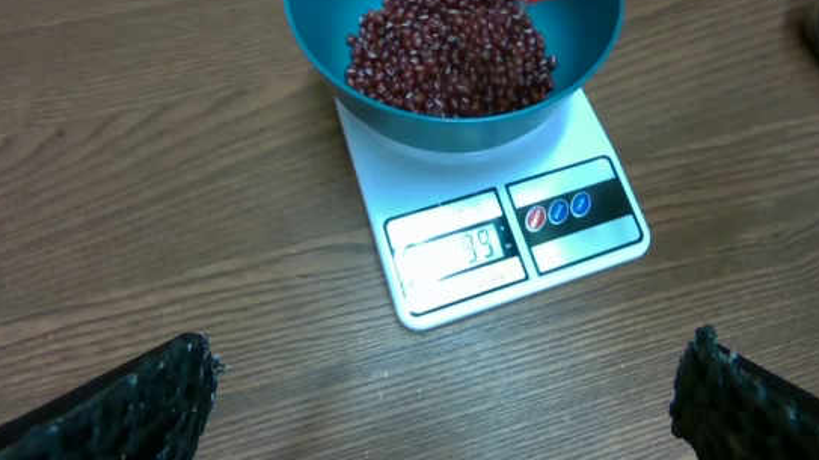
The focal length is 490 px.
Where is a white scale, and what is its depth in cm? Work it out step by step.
Pixel: (507, 219)
Endpoints: (370, 218), (612, 149)
Span in pixels = sqrt((612 - 370)**2 + (218 - 149)**2) = 252 px
Physical span ~ 15.0 cm
Depth = focal length * physical span / span in pixels = 490 * 15.0 / 252 = 29.2 cm
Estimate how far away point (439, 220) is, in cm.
27.5
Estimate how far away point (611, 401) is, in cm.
25.9
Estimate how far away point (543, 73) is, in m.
0.29
